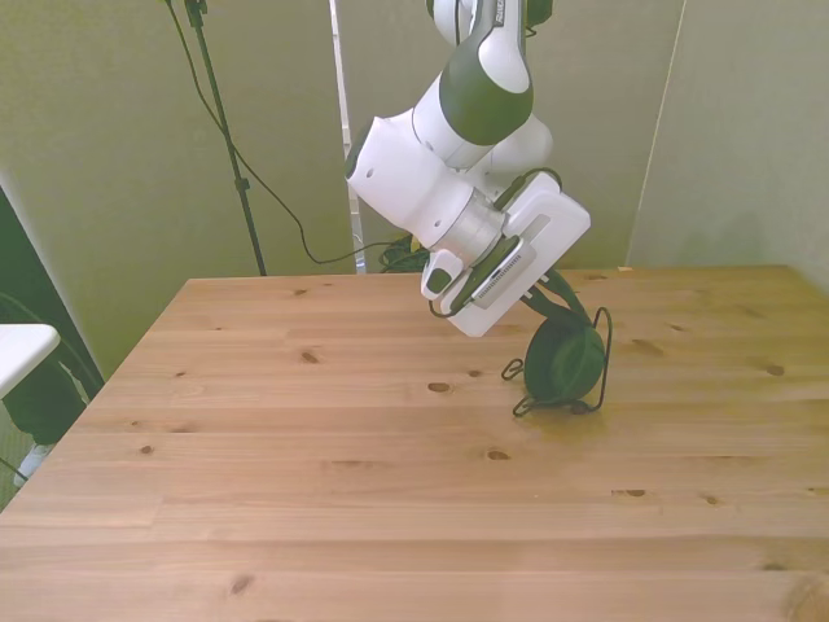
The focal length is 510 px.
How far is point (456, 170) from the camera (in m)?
0.576
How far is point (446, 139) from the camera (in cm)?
53.7
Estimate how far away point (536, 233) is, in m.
0.560
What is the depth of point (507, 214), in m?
0.564
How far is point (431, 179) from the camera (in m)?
0.524
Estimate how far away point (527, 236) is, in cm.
56.5
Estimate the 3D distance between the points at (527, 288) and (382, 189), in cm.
20.6
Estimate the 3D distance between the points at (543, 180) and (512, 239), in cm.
6.9
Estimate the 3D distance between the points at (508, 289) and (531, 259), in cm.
4.4
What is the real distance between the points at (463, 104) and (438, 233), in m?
0.129
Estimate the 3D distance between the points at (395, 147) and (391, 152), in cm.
0.7
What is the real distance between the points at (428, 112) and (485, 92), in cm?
7.5
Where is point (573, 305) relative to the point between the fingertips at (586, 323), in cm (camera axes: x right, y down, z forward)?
-2.3, -2.2, -2.3
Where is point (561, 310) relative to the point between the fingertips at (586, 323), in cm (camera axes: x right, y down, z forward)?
-3.5, -1.6, -1.8
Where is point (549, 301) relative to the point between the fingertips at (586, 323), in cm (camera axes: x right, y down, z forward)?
-5.1, -2.7, -2.3
